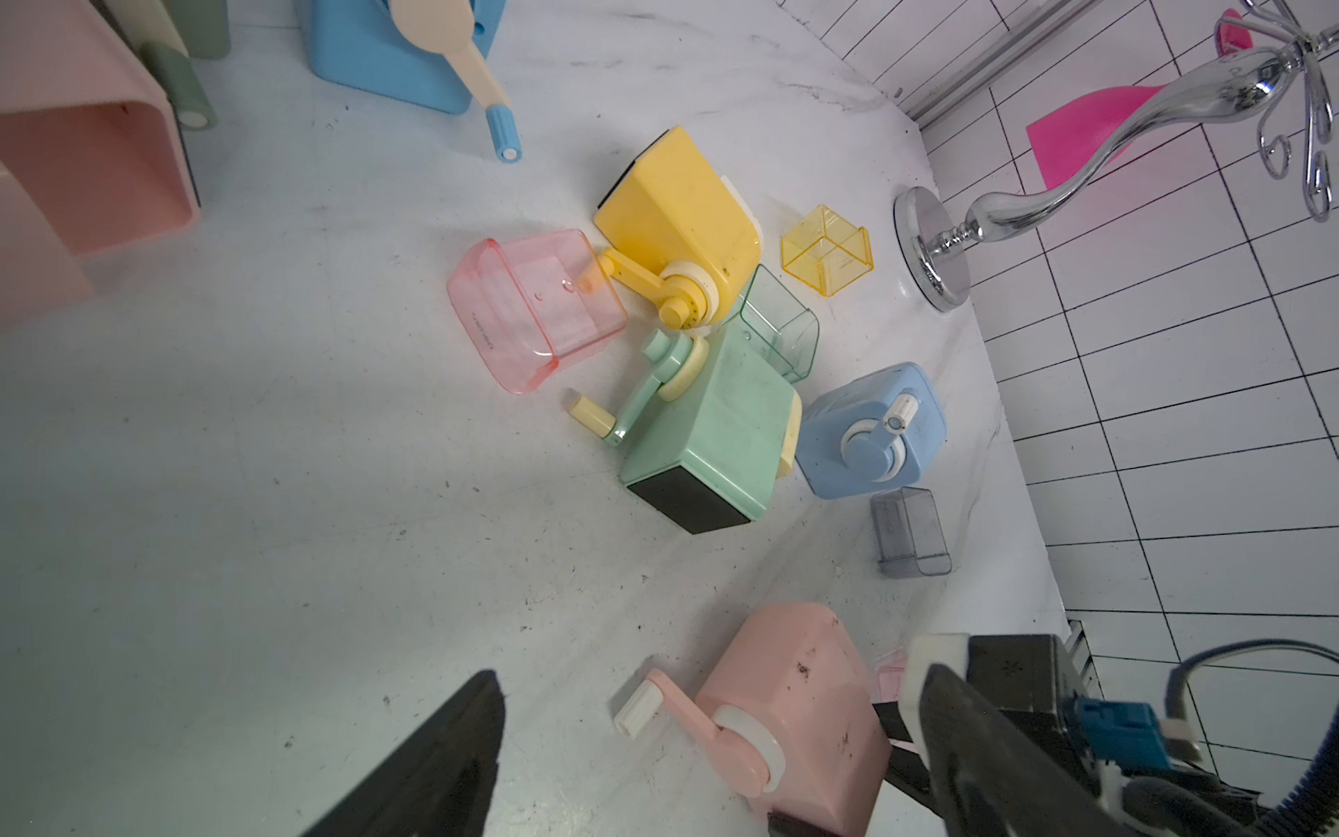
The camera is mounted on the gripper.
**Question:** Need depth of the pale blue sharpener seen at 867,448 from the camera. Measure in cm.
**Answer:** 26.8 centimeters

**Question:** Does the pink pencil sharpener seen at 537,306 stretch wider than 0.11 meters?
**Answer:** nope

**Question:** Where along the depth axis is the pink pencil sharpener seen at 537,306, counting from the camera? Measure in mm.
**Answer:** 188 millimeters

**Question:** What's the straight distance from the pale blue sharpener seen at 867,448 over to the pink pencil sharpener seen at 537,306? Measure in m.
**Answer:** 0.189 meters

